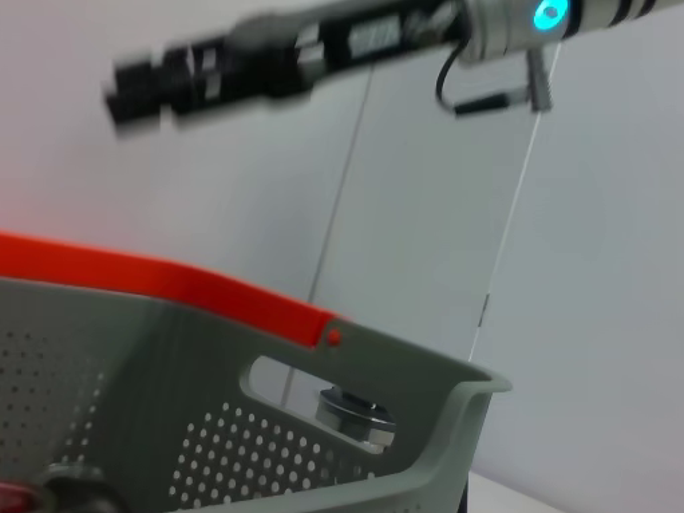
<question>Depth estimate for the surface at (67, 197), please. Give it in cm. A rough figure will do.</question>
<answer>Around 48 cm.</answer>
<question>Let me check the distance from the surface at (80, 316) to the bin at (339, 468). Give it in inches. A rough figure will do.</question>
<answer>Estimated: 7 in.</answer>
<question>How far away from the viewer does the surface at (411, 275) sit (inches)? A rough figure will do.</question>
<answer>33 in, roughly.</answer>
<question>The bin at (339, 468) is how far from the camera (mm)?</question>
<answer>I'd estimate 453 mm.</answer>
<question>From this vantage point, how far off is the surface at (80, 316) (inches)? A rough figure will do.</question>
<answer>It's roughly 19 in from the lens.</answer>
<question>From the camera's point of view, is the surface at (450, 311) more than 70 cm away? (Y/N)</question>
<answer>Y.</answer>
